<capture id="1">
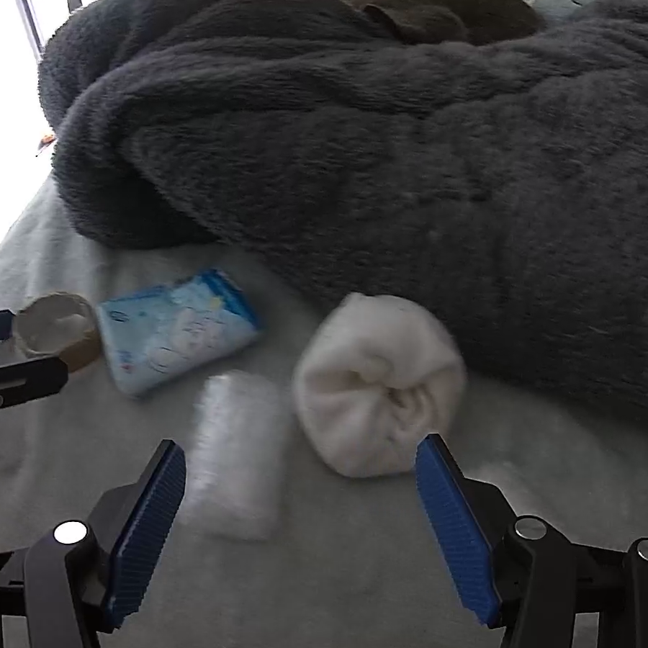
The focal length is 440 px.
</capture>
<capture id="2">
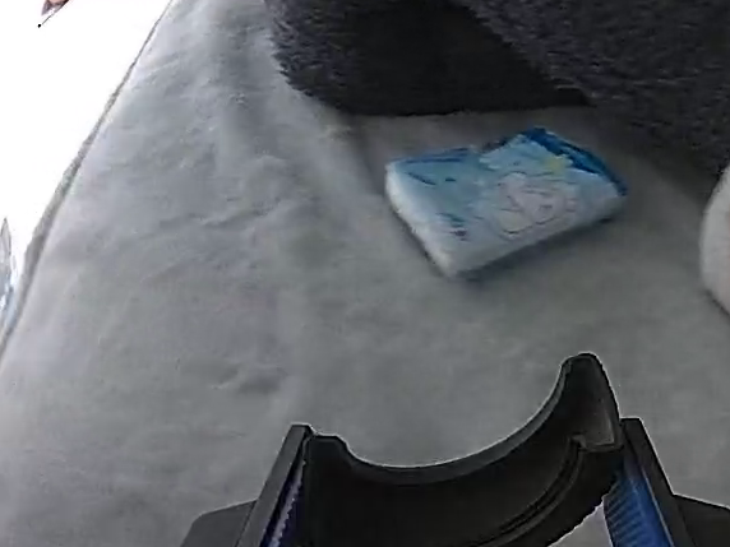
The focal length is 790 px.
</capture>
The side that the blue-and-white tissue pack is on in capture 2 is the right.
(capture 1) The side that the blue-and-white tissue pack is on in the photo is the left.
